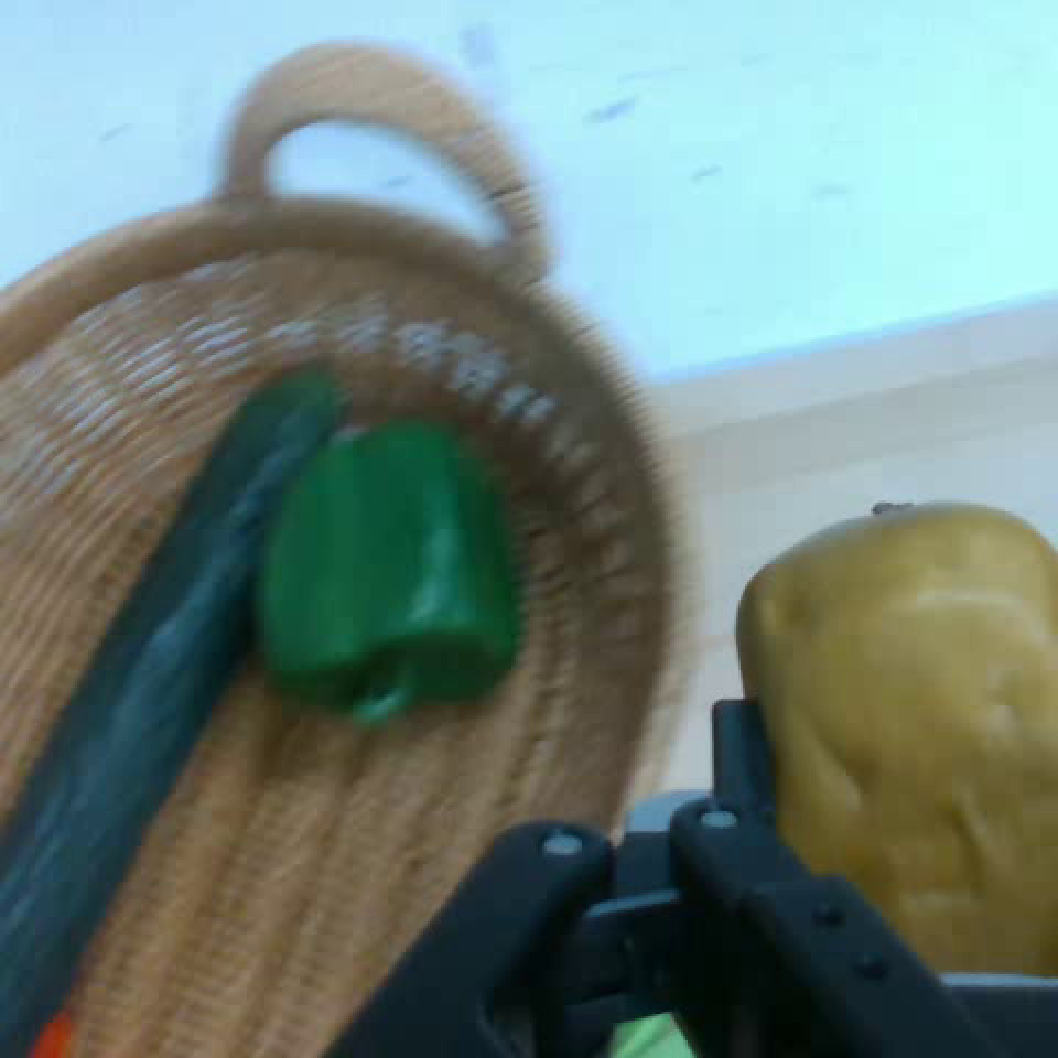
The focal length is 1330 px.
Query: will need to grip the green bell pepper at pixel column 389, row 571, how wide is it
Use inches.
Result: 2.9
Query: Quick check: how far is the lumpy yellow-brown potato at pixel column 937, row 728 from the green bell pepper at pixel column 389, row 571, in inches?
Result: 9.7
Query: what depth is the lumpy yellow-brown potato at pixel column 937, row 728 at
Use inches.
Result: 6.1
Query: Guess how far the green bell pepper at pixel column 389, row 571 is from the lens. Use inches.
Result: 14.7
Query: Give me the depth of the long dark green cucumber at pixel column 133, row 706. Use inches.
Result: 14.5
